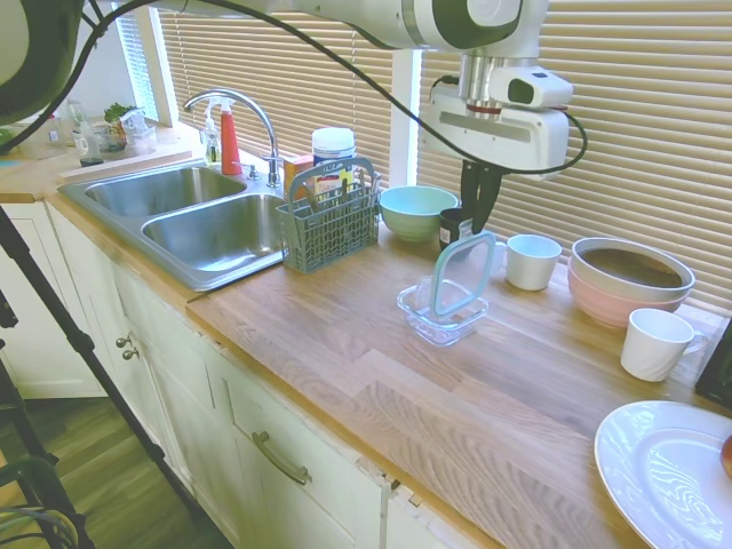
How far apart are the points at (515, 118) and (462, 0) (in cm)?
14.8
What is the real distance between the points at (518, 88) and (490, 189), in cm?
13.3
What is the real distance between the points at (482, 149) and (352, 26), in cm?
20.8
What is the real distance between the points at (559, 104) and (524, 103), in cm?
5.0
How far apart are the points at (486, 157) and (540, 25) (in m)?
0.147
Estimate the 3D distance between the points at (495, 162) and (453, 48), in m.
0.152
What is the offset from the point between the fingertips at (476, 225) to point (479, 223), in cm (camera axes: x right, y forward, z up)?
0.1, -1.5, 0.1
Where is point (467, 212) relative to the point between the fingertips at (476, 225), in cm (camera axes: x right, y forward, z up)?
-1.5, -0.9, 1.8
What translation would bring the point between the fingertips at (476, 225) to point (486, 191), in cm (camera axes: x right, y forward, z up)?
0.2, -4.6, 3.9
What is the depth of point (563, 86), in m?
0.471
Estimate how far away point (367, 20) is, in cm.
48.6
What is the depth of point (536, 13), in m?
0.463
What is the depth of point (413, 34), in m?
0.452
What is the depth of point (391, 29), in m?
0.472
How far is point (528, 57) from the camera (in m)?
0.482
